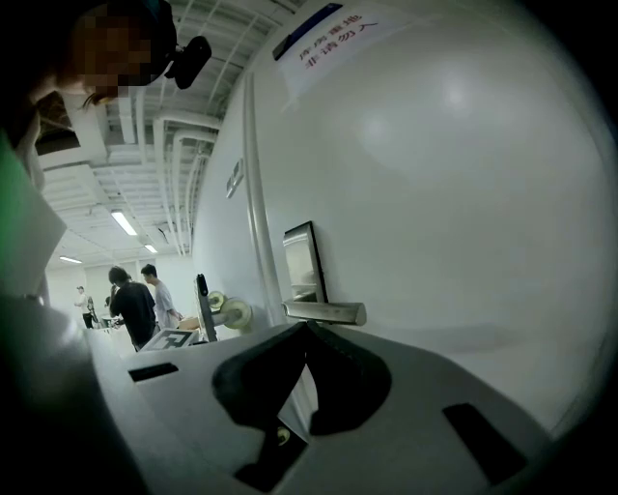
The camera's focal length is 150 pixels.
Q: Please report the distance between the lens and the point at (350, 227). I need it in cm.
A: 18.5cm
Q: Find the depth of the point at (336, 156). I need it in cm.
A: 18.5cm
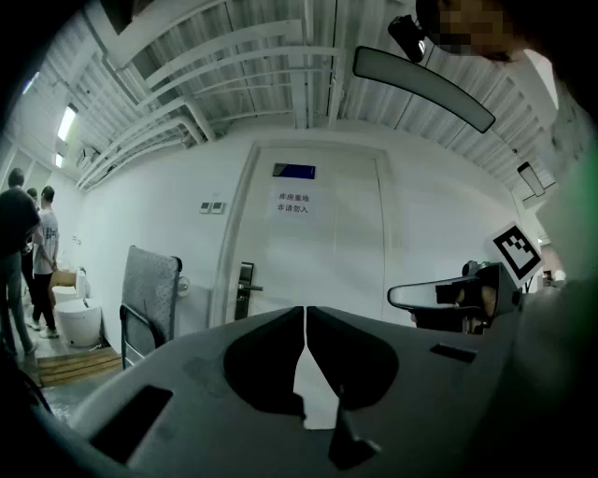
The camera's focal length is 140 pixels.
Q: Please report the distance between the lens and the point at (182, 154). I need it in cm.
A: 107.6cm
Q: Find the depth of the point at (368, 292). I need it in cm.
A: 70.7cm
